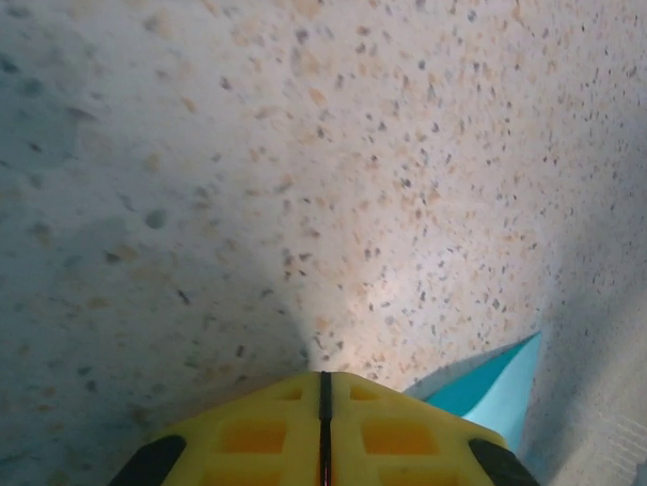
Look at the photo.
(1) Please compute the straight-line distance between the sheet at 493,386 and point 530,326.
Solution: ~3.8 cm
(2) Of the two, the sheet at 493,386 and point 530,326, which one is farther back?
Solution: point 530,326
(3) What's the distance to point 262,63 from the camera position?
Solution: ~7.0 cm
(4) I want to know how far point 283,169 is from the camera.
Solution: ~7.8 cm
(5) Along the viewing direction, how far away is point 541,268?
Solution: ~16.4 cm
